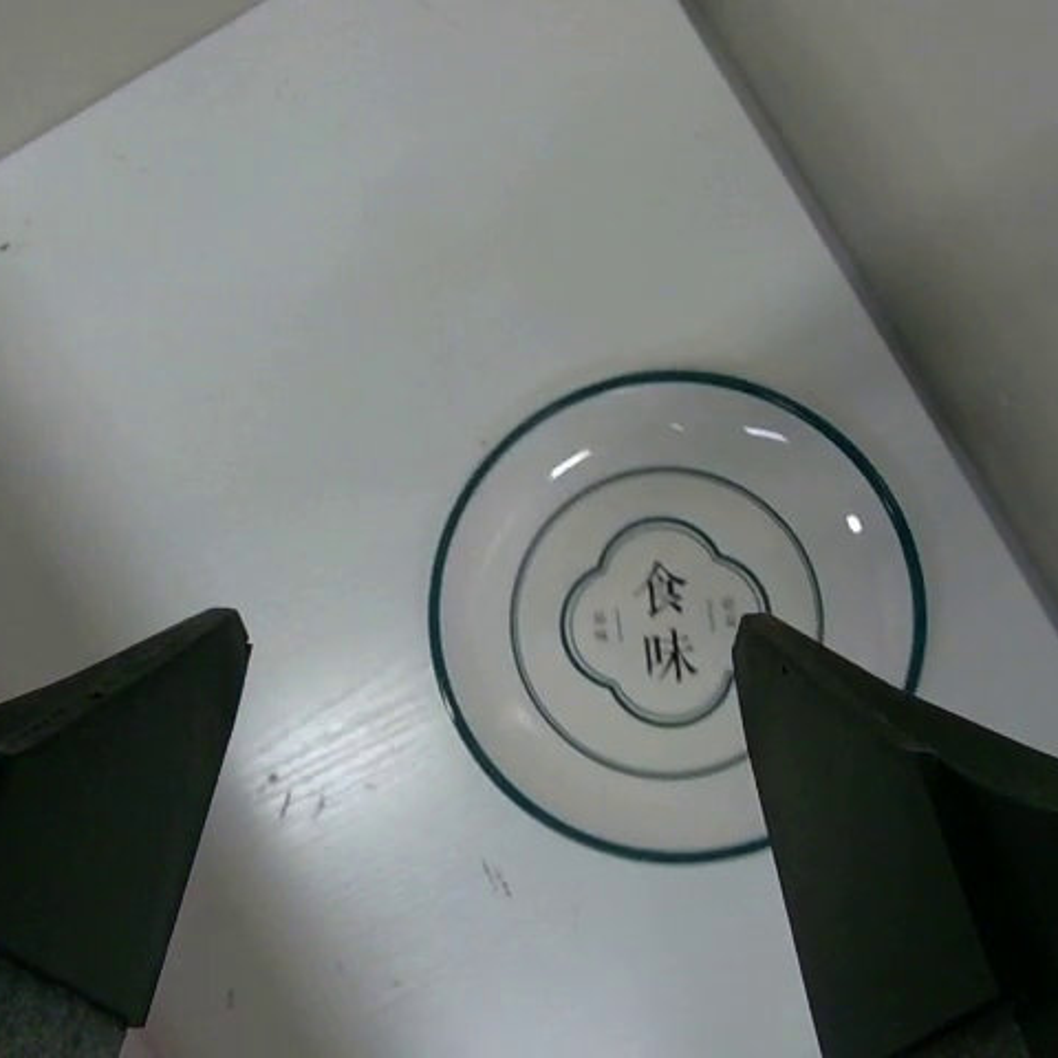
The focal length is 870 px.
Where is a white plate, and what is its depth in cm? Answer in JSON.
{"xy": [660, 505], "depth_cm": 33.0}
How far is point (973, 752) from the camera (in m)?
0.09
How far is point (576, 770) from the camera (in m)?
0.33
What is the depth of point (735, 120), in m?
0.34
